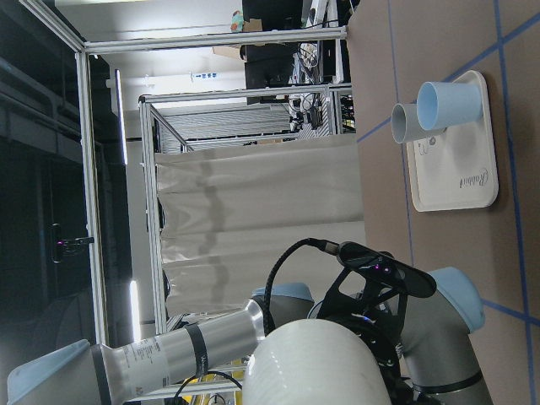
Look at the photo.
How far should the jaws open to grab the blue cup seen at <447, 105>?
2.6 inches
